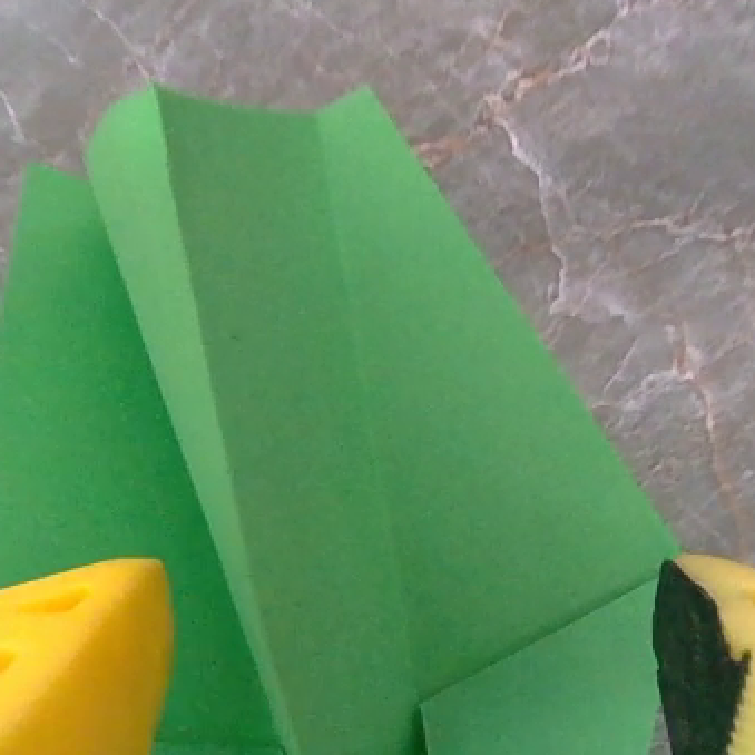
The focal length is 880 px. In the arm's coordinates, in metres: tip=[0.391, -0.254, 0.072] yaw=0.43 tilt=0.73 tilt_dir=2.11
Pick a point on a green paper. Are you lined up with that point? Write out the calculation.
Green paper: pixel (582, 684)
Going straight down, the gripper lands at: (436, 575)
Error right in the image ≈ 0.023 m
Error up in the image ≈ -0.017 m
Image right, in the arm's axes = (cos(yaw), sin(yaw)) = (cos(0.43), sin(0.43)) = (0.909, 0.417)
Image up, in the arm's axes = (-sin(yaw), cos(yaw)) = (-0.417, 0.909)
Move = error right × image right + error up × image up = 0.023 × (0.909, 0.417) + (-0.017) × (-0.417, 0.909) = (0.028, -0.006) m
Goal = tip + move = (0.391, -0.254) + (0.028, -0.006) = (0.419, -0.260) m
Length of the move = √(0.028² + (-0.006)²) = 0.029 m
Lined up (within 0.02 m)? 0.029 ≥ 0.02, so no
